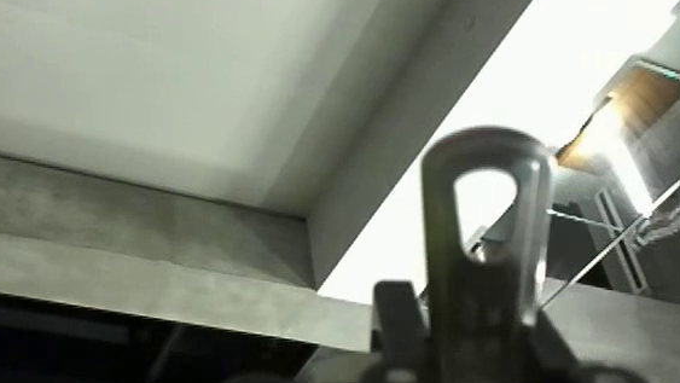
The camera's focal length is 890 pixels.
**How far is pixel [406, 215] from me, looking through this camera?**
4.98 m

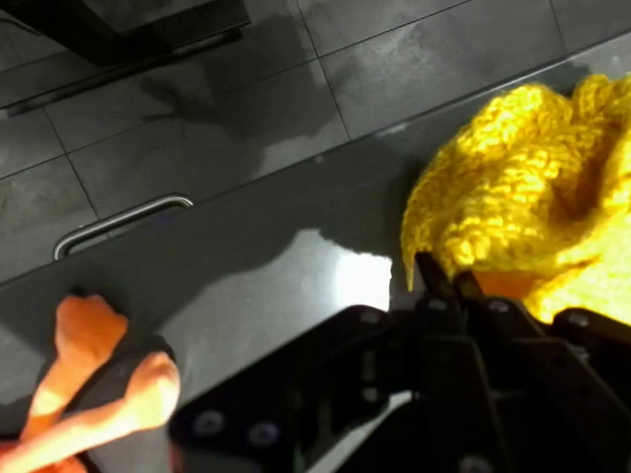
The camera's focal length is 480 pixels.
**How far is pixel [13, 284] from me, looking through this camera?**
0.25 m

